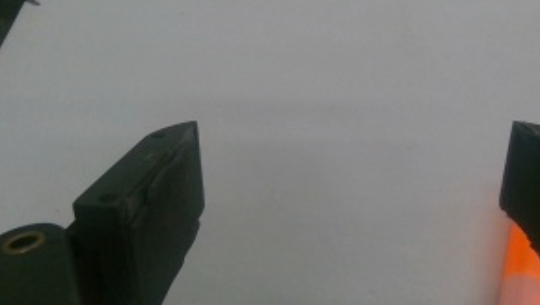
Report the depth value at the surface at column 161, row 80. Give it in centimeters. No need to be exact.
Approximately 19 cm.
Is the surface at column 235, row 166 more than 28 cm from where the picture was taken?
No
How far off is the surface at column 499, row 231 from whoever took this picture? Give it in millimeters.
I'd say 153 mm.
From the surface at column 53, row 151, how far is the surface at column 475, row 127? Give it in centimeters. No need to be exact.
They're about 18 cm apart.
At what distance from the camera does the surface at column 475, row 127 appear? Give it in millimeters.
It's about 183 mm away.
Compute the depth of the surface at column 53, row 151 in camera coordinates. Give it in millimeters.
Roughly 171 mm from the viewpoint.
